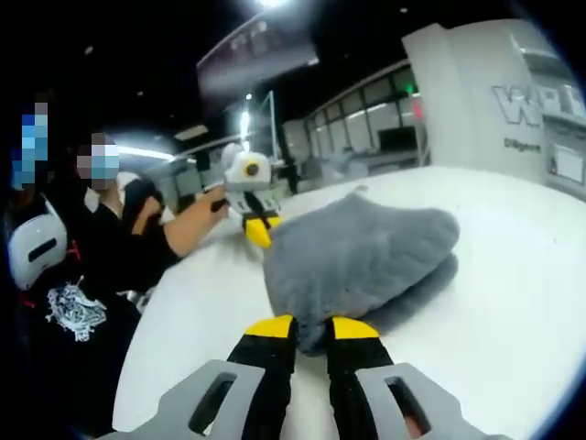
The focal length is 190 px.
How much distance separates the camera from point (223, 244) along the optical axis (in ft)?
1.30

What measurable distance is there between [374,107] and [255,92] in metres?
4.07

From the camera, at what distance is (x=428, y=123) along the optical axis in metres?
2.02

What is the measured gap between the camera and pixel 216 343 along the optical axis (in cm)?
14.7

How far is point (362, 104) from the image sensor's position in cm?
377.7

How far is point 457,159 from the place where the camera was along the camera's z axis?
1.86m

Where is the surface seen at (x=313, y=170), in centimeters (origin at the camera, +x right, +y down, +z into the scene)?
(21.2, -151.1, 486.7)

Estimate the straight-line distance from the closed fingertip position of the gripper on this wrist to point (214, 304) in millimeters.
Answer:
147

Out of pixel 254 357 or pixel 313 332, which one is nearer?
pixel 254 357

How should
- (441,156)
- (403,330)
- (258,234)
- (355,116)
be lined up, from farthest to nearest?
(355,116) → (441,156) → (258,234) → (403,330)

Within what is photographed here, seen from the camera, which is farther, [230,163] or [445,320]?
[230,163]

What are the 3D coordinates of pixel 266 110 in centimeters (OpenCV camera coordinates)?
(-13.1, -40.4, 56.3)

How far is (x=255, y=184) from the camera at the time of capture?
13.39 inches

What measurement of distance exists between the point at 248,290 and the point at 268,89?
2.141 feet

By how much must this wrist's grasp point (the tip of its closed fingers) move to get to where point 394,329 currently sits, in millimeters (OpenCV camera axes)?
(60, 25, 2)

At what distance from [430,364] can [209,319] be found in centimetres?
21.3

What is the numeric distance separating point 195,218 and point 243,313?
27.6 centimetres

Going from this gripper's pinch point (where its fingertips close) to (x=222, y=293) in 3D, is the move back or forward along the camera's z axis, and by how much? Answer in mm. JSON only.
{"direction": "forward", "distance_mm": 96}

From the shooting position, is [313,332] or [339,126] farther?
[339,126]

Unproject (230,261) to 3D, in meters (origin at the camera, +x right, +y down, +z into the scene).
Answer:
(-0.127, 0.055, 0.310)

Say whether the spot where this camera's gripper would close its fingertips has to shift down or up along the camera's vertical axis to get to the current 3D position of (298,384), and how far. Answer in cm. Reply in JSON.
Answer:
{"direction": "down", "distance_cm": 5.1}

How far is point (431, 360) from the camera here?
0.301 ft

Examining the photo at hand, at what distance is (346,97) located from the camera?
4.10 metres

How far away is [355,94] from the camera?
12.496ft

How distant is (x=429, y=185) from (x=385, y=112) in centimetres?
388.5

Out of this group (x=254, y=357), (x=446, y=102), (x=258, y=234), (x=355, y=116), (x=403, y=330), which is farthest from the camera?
(x=355, y=116)

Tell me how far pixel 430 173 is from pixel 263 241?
79.0cm
